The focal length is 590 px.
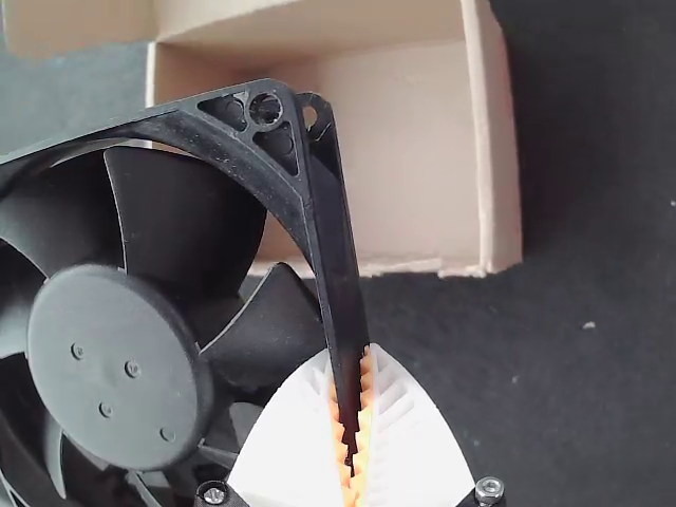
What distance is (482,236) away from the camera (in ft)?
0.714

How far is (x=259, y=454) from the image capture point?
4.32 inches

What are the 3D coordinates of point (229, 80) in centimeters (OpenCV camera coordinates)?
(-7.2, -11.5, 34.0)

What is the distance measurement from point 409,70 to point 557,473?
0.247 m

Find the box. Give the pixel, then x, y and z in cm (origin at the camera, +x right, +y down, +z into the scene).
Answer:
(423,180), at (4.2, -4.8, 31.8)

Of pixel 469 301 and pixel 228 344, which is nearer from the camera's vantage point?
pixel 228 344

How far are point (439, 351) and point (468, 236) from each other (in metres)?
0.066

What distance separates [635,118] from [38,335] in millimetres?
289

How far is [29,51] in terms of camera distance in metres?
0.220

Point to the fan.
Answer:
(116, 370)

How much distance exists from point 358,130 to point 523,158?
0.098 m

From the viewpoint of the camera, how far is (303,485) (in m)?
0.103

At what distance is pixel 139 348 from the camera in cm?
13.4

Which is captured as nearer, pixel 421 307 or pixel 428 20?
pixel 428 20

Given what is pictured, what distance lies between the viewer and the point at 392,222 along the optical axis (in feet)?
1.071

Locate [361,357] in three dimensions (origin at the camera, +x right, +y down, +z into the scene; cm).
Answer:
(0.4, 2.2, 13.7)

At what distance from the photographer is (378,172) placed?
1.078ft

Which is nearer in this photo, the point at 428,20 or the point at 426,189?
the point at 428,20

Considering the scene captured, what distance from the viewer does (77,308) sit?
5.28 inches
